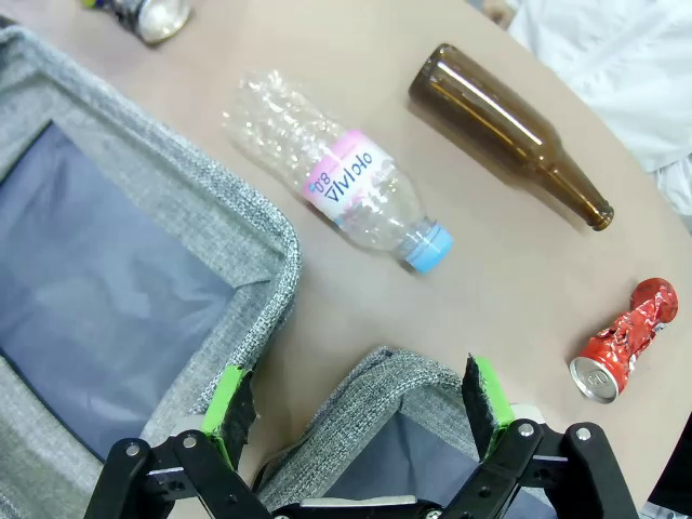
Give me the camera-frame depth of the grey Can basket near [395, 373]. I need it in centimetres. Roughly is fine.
It's roughly 18 cm from the lens.

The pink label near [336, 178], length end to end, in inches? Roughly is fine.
About 2 in, I think.

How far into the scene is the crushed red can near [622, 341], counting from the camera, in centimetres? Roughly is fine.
Approximately 26 cm.

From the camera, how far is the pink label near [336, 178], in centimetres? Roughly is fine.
About 24 cm from the camera.

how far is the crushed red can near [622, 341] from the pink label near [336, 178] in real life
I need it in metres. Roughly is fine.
Best guess: 0.26 m.

